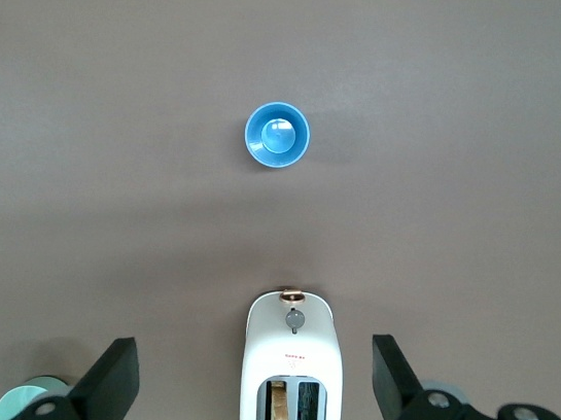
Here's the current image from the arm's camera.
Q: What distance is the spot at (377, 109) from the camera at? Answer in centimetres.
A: 59.5 centimeters
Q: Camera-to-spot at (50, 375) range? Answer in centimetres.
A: 69.1 centimeters
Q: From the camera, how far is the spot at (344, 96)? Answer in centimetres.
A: 59.3 centimeters
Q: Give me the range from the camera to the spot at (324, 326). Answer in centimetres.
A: 55.5 centimeters
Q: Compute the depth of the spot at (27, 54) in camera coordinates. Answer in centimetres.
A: 59.2 centimeters
